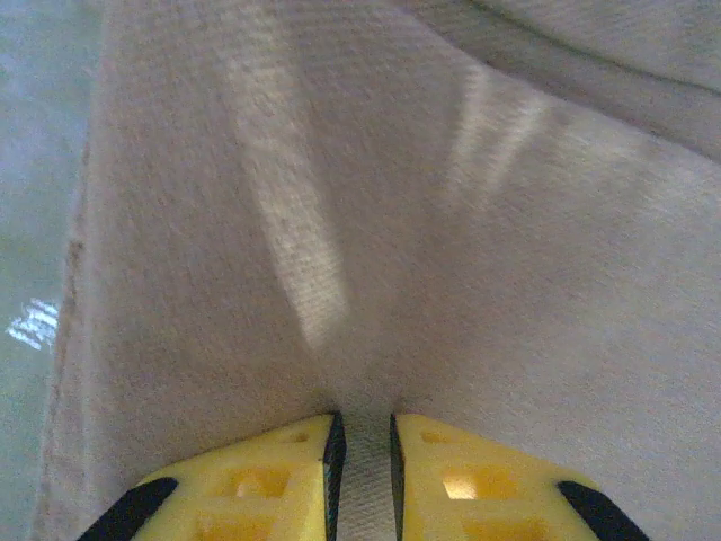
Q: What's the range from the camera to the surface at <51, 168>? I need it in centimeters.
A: 9.1 cm
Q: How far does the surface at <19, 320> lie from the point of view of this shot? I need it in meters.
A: 0.096 m
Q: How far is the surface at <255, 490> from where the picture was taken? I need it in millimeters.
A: 72 mm
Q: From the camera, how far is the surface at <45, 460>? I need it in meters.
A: 0.102 m
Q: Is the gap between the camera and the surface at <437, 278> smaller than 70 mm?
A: Nope
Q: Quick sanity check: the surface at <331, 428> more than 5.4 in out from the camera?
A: Nope
